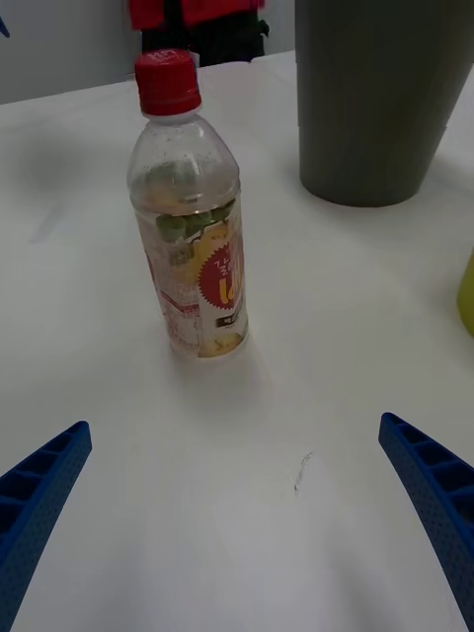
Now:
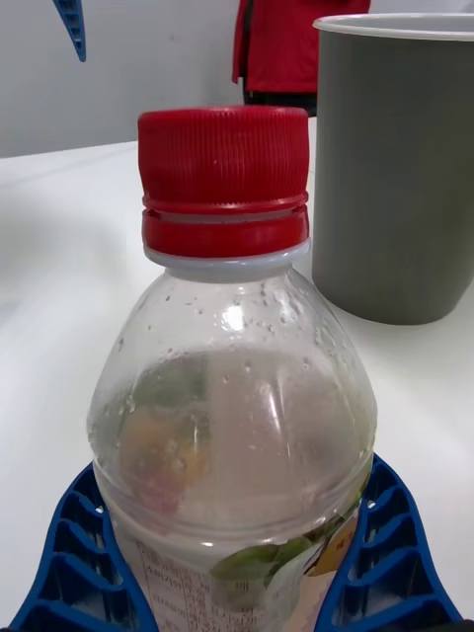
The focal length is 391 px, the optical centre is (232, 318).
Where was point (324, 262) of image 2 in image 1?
[306, 158]
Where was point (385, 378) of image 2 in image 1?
[350, 241]
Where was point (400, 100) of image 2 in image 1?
[348, 7]
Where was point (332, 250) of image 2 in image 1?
[311, 146]
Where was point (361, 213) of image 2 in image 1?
[329, 109]
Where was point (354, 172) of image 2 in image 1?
[321, 74]
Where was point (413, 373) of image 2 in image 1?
[372, 237]
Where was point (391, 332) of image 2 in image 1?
[360, 211]
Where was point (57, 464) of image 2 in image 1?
[110, 294]
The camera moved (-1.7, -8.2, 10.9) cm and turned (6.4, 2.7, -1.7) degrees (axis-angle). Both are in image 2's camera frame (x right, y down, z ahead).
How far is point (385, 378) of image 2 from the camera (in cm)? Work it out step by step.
Same point in image 1: (350, 241)
Lens distortion: small
Corrected for the turn = (350, 241) rotated by (-6.4, -2.7, 1.7) degrees = (330, 289)
Shift in y = 289 − 378 = -89 px
Pixels from centre = 289 − 318 = -29 px
Depth = (focal length × move down − pixels from centre × move ahead) ÷ shift = (391 × (-8.2) − (-29) × 10.9) ÷ (-89) = (-3206.2 − (-316.1)) ÷ (-89) = -2890.1 ÷ (-89) = 32.5 cm
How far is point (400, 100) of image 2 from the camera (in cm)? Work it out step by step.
Same point in image 1: (348, 7)
Lens distortion: too large to triangulate
Estimated depth ≈ 24.1 cm
